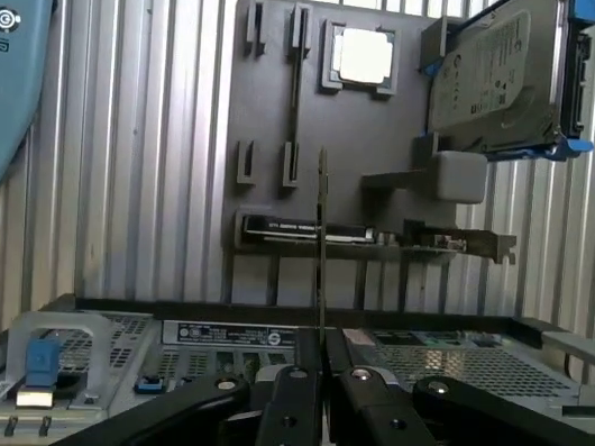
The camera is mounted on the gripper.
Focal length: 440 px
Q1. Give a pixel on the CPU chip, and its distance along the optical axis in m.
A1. (363, 55), 0.36 metres

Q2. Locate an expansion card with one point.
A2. (372, 237)

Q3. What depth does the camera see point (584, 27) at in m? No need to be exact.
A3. It's about 0.24 metres away.

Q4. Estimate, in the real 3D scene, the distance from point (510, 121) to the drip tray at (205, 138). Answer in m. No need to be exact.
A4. I can't find the drip tray in this picture.

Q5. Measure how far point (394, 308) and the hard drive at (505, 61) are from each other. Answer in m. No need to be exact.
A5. 0.22 metres or so.

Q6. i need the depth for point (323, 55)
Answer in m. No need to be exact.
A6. The camera is 0.36 metres from point (323, 55).

